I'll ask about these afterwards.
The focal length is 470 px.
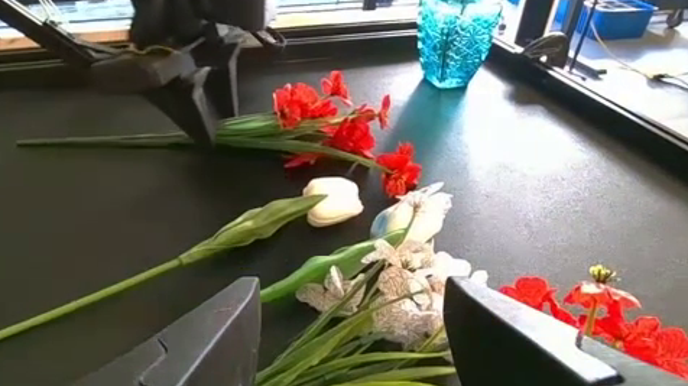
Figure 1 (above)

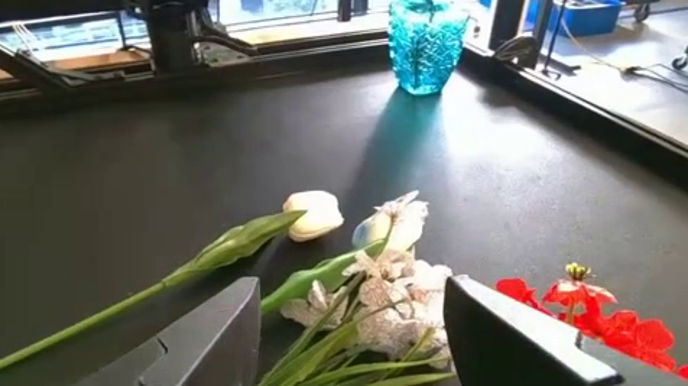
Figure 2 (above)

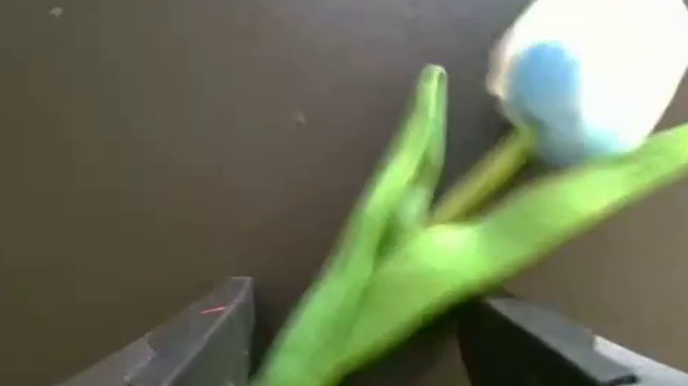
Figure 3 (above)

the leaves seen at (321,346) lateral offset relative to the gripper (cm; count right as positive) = -0.9
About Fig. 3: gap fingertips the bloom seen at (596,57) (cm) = 6.8
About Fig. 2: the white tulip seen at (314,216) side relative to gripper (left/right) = left
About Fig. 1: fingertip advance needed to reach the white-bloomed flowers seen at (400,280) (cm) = 9.9
